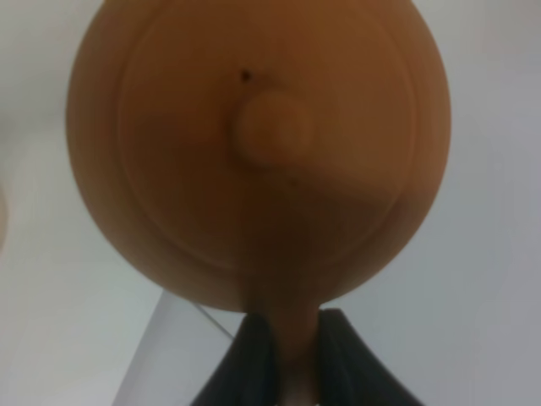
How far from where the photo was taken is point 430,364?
320mm

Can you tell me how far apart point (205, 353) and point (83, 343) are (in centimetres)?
9.4

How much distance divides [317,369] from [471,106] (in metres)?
0.229

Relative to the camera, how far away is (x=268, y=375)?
0.313ft

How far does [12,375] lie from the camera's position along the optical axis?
1.093ft

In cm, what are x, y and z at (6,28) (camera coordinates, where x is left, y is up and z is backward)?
(9.7, 6.4, -19.0)

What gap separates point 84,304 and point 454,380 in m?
0.242

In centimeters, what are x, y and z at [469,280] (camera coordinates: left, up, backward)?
(-11.5, -4.5, -30.4)

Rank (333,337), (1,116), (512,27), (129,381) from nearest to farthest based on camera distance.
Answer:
(333,337) < (1,116) < (512,27) < (129,381)

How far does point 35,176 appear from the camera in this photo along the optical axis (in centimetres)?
24.4

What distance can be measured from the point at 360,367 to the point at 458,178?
9.27 inches

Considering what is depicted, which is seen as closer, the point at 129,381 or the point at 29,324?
the point at 29,324

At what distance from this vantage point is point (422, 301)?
0.319 m

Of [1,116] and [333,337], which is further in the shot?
[1,116]

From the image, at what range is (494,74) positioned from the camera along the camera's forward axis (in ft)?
0.937

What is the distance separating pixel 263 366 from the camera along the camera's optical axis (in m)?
0.091

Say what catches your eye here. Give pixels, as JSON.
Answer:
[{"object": "brown teapot", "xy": [258, 148]}]

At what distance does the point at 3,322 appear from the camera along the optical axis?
29.1cm
